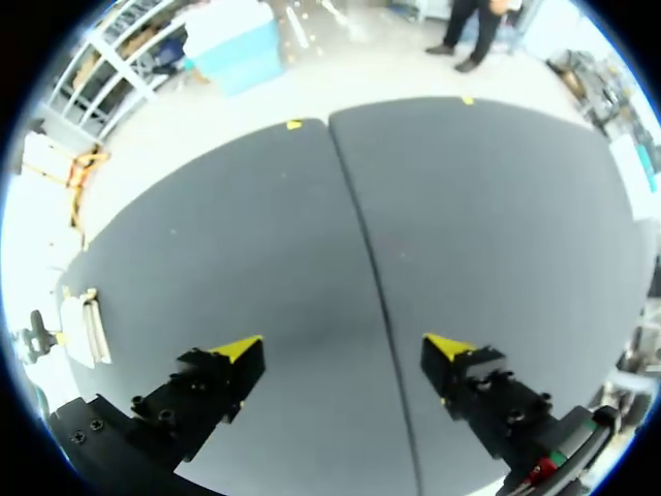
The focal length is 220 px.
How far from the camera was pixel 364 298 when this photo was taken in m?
0.212

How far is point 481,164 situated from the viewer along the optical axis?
8.80 inches

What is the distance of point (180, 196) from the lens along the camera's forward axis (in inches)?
9.39

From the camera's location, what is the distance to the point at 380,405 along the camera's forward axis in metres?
0.197

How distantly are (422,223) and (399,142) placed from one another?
0.105 metres

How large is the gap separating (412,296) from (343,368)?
102 millimetres

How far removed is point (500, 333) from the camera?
7.83 inches

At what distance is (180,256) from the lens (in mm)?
228

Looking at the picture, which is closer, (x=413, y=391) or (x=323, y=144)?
(x=413, y=391)

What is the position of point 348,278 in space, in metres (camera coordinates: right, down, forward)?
(0.008, 0.021, 0.215)

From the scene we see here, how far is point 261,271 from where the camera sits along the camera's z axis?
0.220 metres

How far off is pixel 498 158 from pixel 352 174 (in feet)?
0.691

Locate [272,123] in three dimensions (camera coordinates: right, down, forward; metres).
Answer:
(-0.092, -0.180, 0.247)

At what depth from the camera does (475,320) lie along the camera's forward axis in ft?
0.666

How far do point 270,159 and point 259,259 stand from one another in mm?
121

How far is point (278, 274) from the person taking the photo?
0.719ft

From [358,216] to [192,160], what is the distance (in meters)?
0.255

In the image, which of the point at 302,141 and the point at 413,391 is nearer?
the point at 413,391

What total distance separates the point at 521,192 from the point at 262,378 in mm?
402

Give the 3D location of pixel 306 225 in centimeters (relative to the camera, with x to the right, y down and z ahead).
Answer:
(-3.6, -3.2, 22.4)
